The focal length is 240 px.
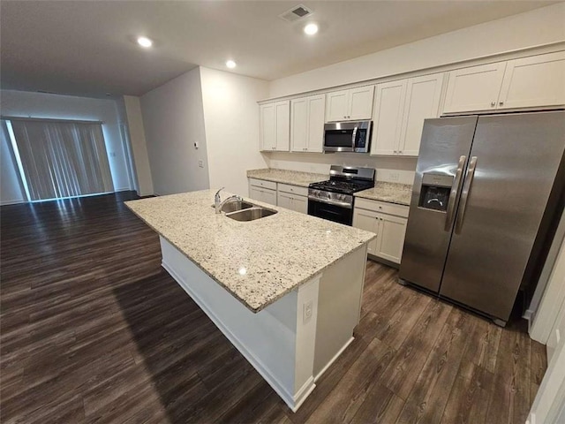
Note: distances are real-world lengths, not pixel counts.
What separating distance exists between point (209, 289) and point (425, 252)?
2.08 meters

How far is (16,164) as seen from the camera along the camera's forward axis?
18.9 feet

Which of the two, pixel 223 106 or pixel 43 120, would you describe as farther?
pixel 43 120

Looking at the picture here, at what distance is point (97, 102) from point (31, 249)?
5114 millimetres

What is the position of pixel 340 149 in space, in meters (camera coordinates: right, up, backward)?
(0.83, 0.89, -3.37)

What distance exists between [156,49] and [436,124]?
335 centimetres

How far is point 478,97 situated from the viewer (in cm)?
229

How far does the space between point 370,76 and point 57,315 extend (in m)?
4.38

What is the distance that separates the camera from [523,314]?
84.4 inches

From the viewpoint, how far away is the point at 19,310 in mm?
2193

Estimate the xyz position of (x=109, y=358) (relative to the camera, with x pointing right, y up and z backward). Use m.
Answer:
(-1.26, -1.06, -1.71)

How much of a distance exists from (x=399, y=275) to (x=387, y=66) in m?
2.58

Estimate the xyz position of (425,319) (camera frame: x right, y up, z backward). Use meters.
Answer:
(1.27, -0.96, -2.10)

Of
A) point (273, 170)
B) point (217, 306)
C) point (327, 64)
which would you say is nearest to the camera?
point (217, 306)

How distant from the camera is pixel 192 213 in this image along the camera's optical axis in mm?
2037

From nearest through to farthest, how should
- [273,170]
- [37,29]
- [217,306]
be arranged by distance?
[217,306] → [37,29] → [273,170]

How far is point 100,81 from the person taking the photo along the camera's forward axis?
15.0ft

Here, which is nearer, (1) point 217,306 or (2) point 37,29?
(1) point 217,306

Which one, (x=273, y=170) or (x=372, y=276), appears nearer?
(x=372, y=276)

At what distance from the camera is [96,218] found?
4.82 meters

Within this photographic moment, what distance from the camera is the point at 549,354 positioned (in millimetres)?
1689

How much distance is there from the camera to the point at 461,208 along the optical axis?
2.02 m

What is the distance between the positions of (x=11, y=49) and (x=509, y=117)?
5.37 metres
